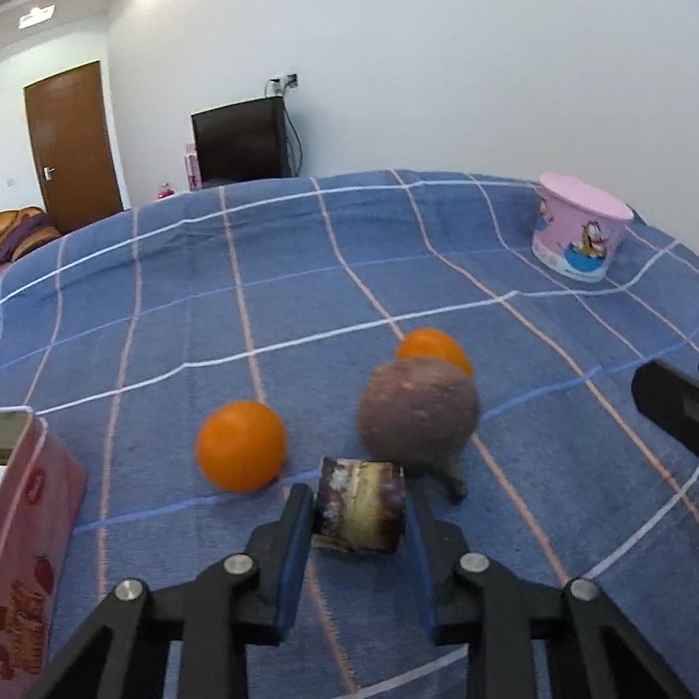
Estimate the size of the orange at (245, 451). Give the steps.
Real span ≈ 3.5 cm
Edges: (218, 410), (267, 483)
Apparent span = √((267 − 218)² + (483 − 410)²) = 88 px
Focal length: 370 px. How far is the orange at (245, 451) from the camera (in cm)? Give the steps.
Distance from the camera = focal length × real span ÷ apparent span = 370 × 3.5 ÷ 88 = 14.7 cm
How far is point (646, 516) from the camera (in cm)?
12.8
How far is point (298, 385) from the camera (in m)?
0.19
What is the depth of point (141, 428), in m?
0.17
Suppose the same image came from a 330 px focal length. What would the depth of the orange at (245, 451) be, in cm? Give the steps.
Distance from the camera = focal length × real span ÷ apparent span = 330 × 3.5 ÷ 88 = 13.1 cm
